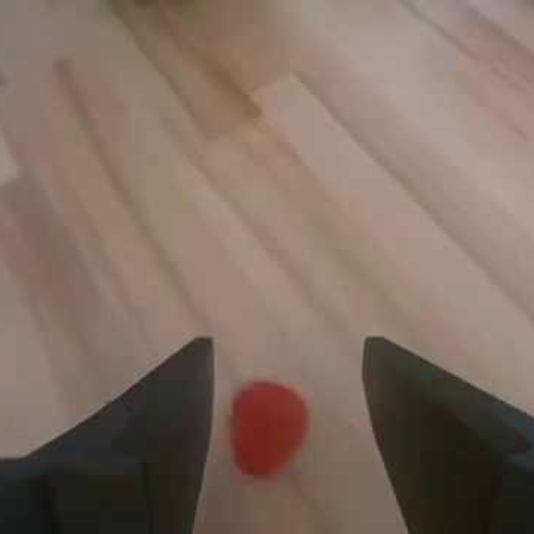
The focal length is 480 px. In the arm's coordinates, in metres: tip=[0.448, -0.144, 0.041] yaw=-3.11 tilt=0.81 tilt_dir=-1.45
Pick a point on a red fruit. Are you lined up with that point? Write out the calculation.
Red fruit: at (269, 417)
Where the gripper would land if lowered vertically: (297, 393)
Error right in the image ~ -0.009 m
Error up in the image ~ -0.007 m
Image right, in the arm's axes = (cos(yaw), sin(yaw)) = (cos(-3.11), sin(-3.11)) = (-1.000, -0.032)
Image up, in the arm's axes = (-sin(yaw), cos(yaw)) = (0.032, -1.000)
Move = error right * image right + error up * image up = -0.009 * (-1.000, -0.032) + (-0.007) * (0.032, -1.000) = (0.009, 0.007) m
Target = tip + move = (0.448, -0.144) + (0.009, 0.007) = (0.457, -0.137) m
Length of the move = sqrt(0.009**2 + 0.007**2) = 0.011 m
Lined up (within 0.02 m)? 0.011 < 0.02, so yes
